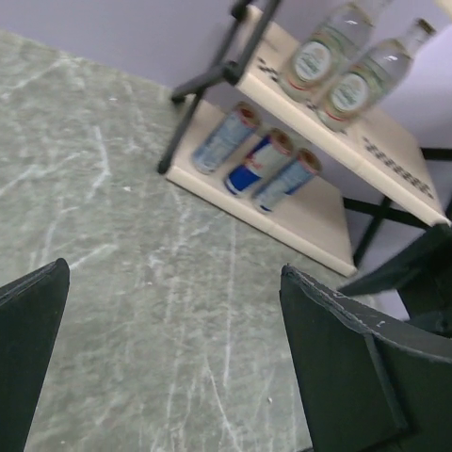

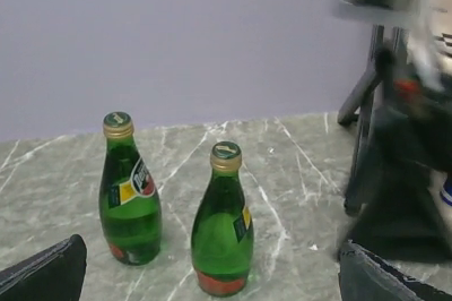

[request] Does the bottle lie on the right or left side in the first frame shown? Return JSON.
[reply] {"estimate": "right"}
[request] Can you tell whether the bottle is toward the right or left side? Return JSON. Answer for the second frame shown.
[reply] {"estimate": "left"}
